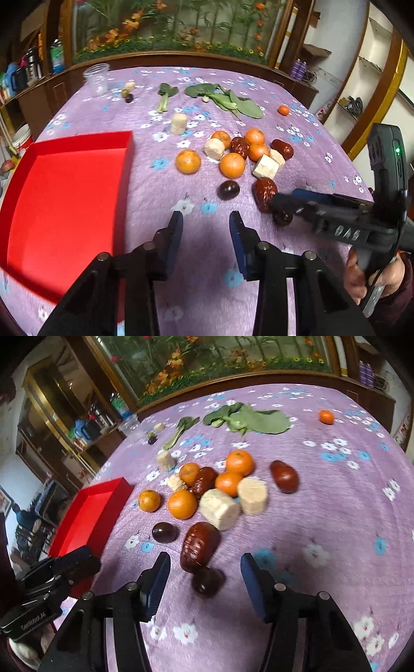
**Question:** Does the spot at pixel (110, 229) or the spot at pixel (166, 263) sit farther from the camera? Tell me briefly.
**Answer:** Probably the spot at pixel (110, 229).

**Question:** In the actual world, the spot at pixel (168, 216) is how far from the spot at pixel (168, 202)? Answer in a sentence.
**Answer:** That's roughly 1.9 cm.

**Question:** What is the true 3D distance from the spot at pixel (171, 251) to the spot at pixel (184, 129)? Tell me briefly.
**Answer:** Looks like 22.1 cm.

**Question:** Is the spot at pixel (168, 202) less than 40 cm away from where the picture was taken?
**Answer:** Yes

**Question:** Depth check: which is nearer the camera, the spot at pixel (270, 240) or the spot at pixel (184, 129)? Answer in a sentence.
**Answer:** The spot at pixel (270, 240) is the nearer one.

